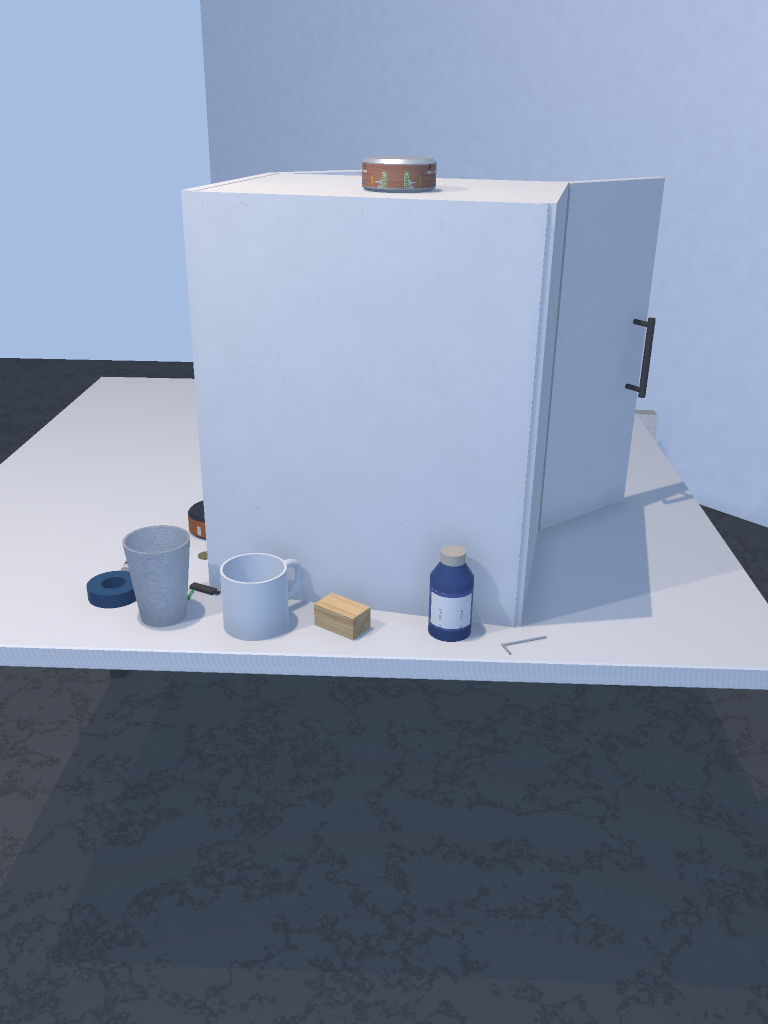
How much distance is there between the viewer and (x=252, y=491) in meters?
1.152

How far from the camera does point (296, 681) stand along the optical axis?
2.600 m

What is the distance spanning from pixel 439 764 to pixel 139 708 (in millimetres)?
823

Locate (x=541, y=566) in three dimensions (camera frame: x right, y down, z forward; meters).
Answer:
(0.222, 0.077, 1.298)

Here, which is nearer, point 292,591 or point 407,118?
point 292,591

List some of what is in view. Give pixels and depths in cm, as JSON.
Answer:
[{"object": "block", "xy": [342, 616], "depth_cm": 111.0}]

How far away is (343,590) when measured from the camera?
3.871ft

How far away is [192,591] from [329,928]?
958mm

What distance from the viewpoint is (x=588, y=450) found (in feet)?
4.621

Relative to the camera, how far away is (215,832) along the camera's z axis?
2.061 meters

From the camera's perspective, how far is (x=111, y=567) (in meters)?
1.279

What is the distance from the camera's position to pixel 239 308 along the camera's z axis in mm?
1060

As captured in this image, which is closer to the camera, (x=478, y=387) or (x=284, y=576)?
(x=478, y=387)

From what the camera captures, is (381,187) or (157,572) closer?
(381,187)

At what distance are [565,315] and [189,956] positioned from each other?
1.372 meters

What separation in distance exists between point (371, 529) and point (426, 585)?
99mm

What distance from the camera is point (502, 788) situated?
2206 millimetres

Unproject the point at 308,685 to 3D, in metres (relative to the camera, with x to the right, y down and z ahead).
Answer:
(-0.211, 0.486, 2.583)
